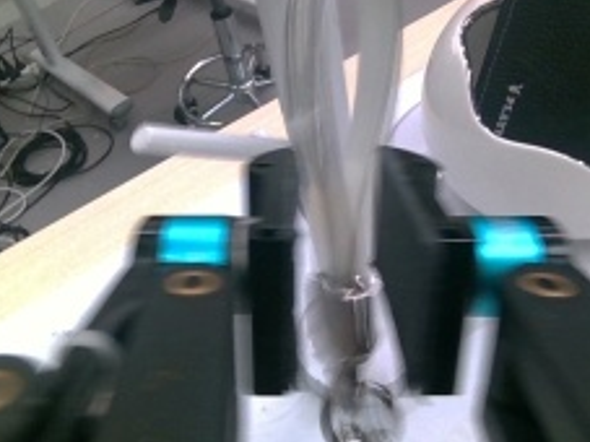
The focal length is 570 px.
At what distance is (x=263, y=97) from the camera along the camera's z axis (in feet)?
4.366

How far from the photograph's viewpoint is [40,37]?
1.560 metres

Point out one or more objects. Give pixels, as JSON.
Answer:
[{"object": "clear strap", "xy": [336, 141]}]

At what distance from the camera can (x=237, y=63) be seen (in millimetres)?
1243

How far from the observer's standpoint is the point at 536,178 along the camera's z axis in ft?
0.745

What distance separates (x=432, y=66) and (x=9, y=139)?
4.968 feet

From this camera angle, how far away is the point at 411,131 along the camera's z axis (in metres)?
0.350

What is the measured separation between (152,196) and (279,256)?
30.9 cm

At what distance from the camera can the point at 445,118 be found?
9.73 inches

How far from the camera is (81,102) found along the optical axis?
5.222ft

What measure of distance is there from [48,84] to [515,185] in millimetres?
1712

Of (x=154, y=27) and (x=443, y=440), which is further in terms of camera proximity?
(x=154, y=27)

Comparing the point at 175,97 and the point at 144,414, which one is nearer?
the point at 144,414

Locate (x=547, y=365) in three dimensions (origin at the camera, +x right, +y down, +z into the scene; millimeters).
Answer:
(27, 15, 60)

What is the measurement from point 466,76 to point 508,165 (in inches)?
1.62

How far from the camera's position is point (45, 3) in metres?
2.066

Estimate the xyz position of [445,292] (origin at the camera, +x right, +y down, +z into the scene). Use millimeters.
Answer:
(21, 10, 81)

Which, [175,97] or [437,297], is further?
[175,97]
